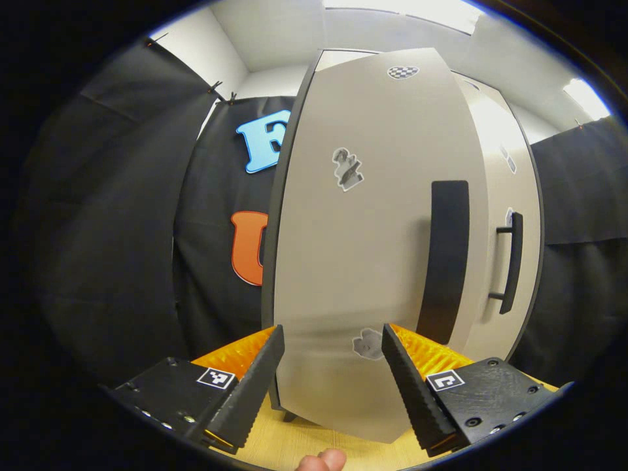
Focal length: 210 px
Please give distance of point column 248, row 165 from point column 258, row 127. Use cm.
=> 21.9 centimeters
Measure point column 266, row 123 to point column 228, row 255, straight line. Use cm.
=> 67.4 centimeters
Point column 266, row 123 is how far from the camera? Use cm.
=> 81.9 centimeters
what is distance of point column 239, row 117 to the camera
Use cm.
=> 81.6 centimeters
